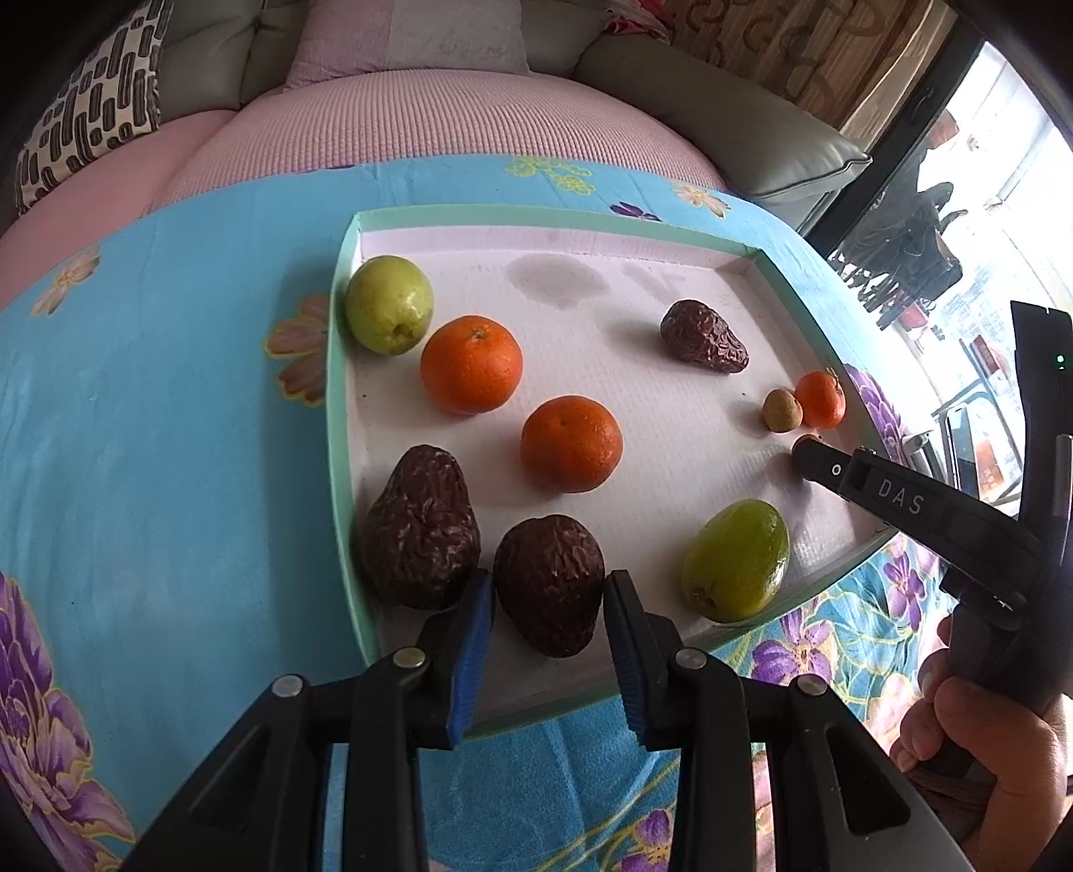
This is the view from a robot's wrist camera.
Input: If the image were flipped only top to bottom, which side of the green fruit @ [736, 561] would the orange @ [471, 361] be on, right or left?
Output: left
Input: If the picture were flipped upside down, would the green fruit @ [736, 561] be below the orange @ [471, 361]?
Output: no
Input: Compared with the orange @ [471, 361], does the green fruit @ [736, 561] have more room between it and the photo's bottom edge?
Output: no
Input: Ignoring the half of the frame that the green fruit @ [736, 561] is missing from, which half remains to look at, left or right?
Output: right
